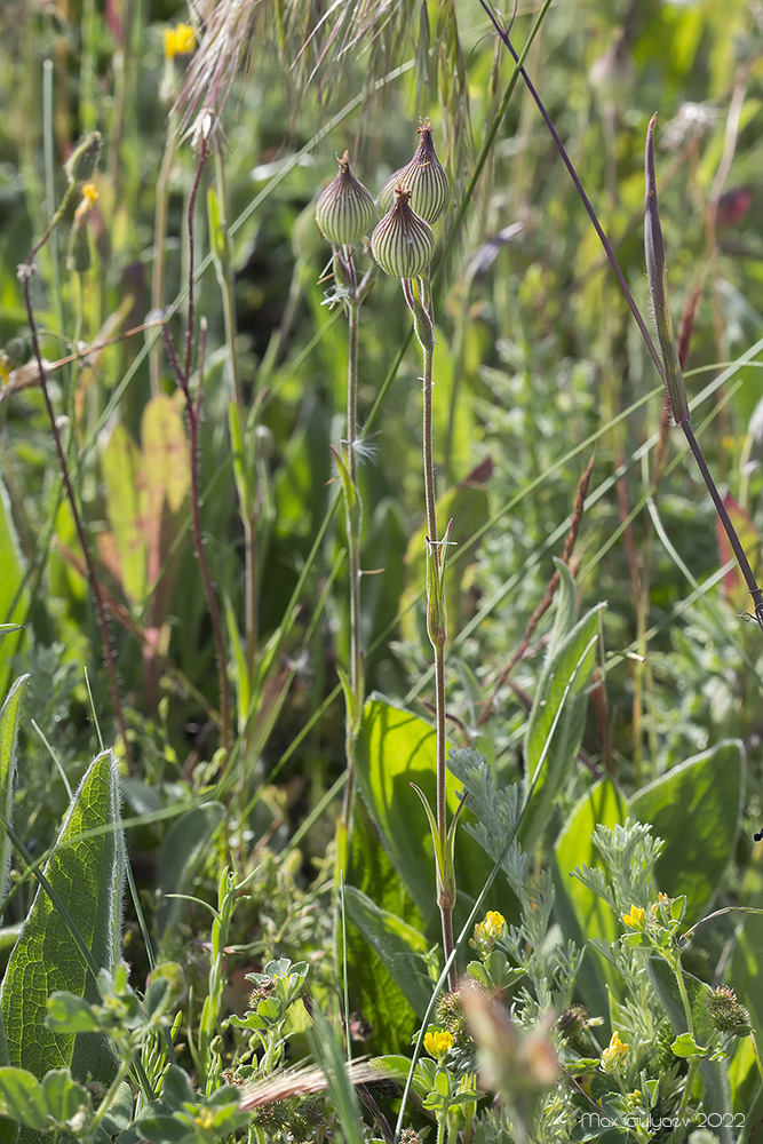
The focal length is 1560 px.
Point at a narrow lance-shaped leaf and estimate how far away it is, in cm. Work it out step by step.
Location: (660, 287)
Endpoints: (653, 116), (676, 422)
Size in the image = √((676 - 653)² + (422 - 116)²) = 307 px
Actual size ≈ 5.3 cm
Depth = focal length · actual size / size in the image = 1560 · 5.3 / 307 = 26.9 cm
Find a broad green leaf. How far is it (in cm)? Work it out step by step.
Location: (558, 709)
Endpoints: (531, 849), (565, 565)
Size in the image = √((565 - 531)² + (849 - 565)²) = 286 px
Actual size ≈ 5.8 cm
Depth = focal length · actual size / size in the image = 1560 · 5.8 / 286 = 31.6 cm
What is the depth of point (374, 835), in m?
0.334
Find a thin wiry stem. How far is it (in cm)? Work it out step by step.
Location: (437, 613)
Endpoints: (426, 276), (448, 985)
Size in the image = √((448 - 426)² + (985 - 276)²) = 709 px
Actual size ≈ 12.0 cm
Depth = focal length · actual size / size in the image = 1560 · 12.0 / 709 = 26.4 cm
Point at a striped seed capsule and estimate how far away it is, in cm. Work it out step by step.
Location: (421, 181)
Endpoints: (415, 212), (428, 120)
Size in the image = √((428 - 415)² + (212 - 120)²) = 93 px
Actual size ≈ 1.5 cm
Depth = focal length · actual size / size in the image = 1560 · 1.5 / 93 = 25.2 cm
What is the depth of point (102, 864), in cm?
28.7
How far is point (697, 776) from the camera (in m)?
0.331
